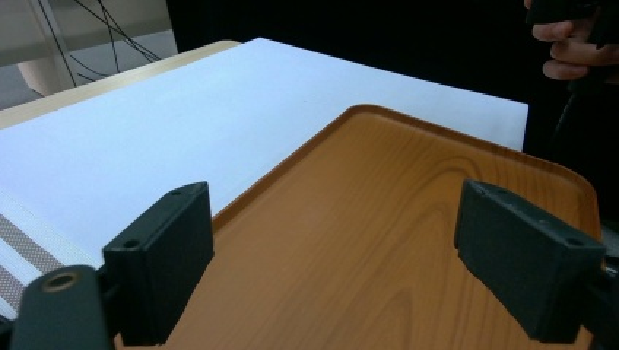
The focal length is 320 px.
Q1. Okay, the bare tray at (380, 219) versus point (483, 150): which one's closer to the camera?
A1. The bare tray at (380, 219).

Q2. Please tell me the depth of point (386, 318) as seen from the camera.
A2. 8.4 inches.

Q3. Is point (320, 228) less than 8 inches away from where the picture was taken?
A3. No.

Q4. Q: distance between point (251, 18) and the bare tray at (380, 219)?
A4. 35.2 inches.

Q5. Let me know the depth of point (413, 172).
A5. 13.2 inches.

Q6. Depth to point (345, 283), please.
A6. 9.1 inches.

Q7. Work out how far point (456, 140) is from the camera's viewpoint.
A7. 15.0 inches.

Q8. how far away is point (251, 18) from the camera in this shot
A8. 38.0 inches.

